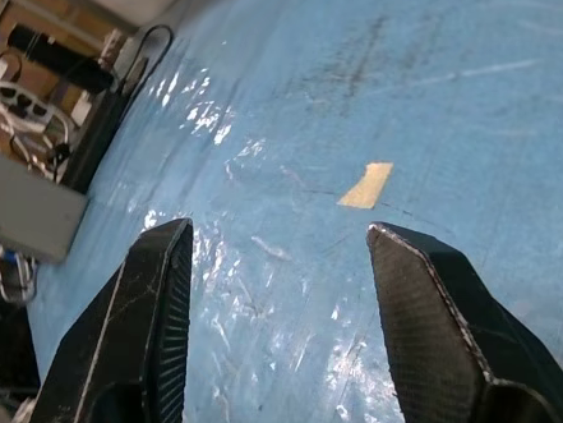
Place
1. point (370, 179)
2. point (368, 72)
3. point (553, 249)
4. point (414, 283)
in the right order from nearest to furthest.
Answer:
point (414, 283), point (553, 249), point (370, 179), point (368, 72)

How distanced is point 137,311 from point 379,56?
0.871 ft

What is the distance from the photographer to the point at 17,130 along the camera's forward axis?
1050 mm

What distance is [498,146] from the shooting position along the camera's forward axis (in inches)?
8.03

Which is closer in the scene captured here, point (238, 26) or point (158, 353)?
point (158, 353)

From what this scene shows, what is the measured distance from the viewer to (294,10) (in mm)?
449

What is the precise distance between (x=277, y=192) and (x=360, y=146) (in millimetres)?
71

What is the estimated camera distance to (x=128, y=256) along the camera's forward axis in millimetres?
83

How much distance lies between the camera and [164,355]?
0.224ft

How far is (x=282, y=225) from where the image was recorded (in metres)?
0.30

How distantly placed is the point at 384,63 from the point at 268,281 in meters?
0.14

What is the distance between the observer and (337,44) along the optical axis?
0.35 meters

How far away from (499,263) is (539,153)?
0.139 feet

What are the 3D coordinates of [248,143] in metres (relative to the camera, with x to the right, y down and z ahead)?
(-0.027, -0.054, 0.401)

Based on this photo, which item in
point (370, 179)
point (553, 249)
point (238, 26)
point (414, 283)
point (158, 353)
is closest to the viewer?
point (158, 353)

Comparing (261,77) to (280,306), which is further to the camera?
(261,77)

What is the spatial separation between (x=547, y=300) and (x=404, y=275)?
0.09 meters

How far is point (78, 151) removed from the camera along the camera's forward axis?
2.822 feet

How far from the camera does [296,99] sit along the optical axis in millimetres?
365

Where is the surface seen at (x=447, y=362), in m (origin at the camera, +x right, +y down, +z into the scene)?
(0.023, 0.021, 0.075)

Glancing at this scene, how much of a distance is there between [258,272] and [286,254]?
2.5 cm

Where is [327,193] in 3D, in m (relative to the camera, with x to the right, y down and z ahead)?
(0.025, -0.010, 0.282)

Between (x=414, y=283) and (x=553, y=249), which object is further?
(x=553, y=249)
